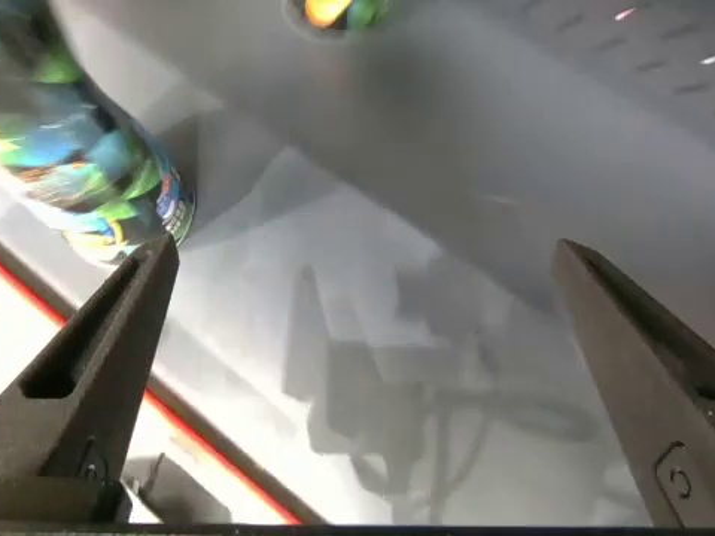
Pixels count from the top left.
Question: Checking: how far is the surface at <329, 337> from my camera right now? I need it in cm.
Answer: 27.1

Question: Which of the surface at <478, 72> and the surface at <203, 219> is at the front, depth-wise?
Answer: surface at <203, 219>

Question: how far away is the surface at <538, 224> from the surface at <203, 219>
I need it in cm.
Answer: 20.2

